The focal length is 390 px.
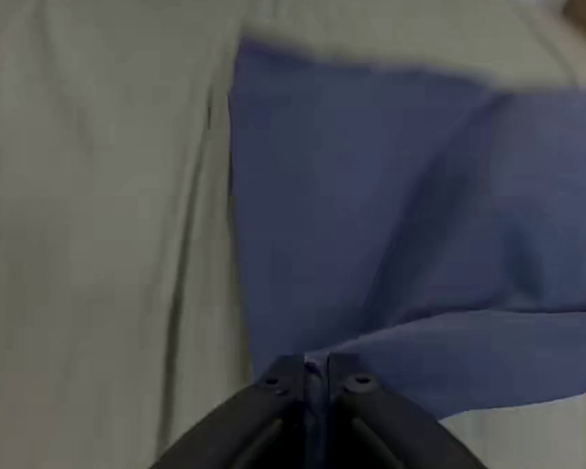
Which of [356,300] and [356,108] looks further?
[356,108]

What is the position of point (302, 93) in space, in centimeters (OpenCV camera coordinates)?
(0.6, -9.4, 25.2)

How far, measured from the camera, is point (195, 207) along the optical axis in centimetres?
19.6

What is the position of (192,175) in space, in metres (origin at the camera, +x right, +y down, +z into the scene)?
(-0.054, -0.031, 0.206)

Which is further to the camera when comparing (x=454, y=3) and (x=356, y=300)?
(x=454, y=3)

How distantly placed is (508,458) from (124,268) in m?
0.207

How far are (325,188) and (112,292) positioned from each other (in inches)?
4.78

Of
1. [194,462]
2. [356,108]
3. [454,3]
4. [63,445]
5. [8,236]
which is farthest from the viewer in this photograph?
[454,3]

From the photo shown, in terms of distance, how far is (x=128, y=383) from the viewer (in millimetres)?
149

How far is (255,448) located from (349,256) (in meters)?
0.131

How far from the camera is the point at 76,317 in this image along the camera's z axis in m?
0.157

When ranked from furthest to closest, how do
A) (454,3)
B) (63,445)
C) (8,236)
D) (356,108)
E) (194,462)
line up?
(454,3)
(356,108)
(8,236)
(63,445)
(194,462)

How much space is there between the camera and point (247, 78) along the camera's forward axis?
0.251m

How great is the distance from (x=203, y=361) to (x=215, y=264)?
0.151 feet

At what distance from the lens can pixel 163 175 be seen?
20.3 cm

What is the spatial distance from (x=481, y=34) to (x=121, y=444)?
0.483m

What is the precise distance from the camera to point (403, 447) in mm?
67

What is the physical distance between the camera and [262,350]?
16.5 centimetres

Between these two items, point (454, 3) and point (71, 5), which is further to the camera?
point (454, 3)

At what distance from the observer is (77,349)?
151mm

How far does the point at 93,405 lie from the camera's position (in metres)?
0.141

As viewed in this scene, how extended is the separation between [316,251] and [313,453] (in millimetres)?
109

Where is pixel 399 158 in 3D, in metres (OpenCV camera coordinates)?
(0.066, -0.047, 0.234)
